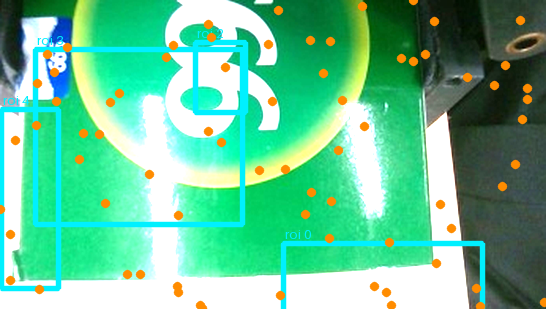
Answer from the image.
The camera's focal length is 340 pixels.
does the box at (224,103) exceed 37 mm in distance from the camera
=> yes
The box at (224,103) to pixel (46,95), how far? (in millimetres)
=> Roughly 36 mm in a straight line.
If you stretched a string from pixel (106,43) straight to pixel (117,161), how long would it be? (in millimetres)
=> About 24 mm, straight-line.
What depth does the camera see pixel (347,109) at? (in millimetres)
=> It's 67 mm away.
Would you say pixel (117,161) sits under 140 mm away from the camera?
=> yes
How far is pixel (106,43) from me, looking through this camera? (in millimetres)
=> Maybe 67 mm.
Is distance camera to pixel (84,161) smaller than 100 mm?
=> yes
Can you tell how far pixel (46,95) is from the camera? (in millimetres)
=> It's about 67 mm away.
